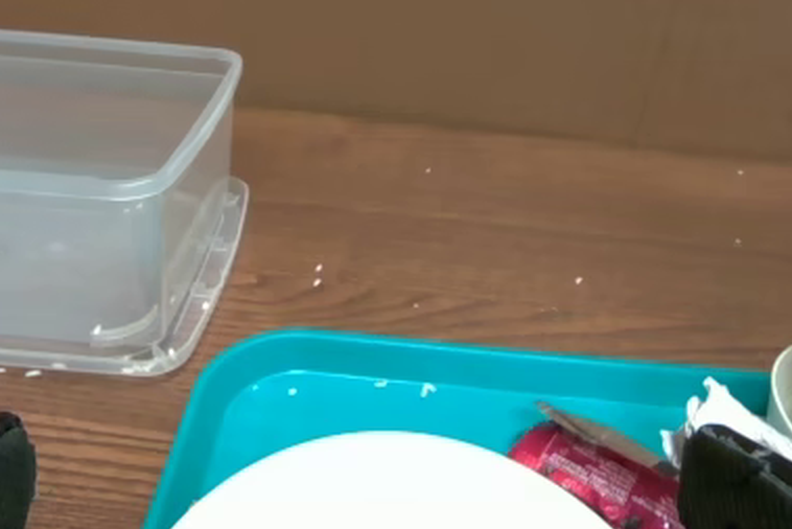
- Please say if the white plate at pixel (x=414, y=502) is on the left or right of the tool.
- right
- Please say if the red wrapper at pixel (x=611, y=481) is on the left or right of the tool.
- right
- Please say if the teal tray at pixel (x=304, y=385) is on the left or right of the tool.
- left
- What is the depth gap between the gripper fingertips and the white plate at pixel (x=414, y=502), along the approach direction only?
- about 4.5 in
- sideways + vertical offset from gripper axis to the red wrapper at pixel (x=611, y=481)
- right: 4.1 in, down: 5.9 in
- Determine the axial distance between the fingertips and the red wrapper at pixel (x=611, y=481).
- about 5.1 in
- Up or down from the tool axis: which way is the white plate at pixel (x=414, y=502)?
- down
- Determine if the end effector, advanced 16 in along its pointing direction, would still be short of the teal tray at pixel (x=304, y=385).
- no
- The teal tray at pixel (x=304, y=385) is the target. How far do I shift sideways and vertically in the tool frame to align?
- left: 1.0 in, down: 5.8 in
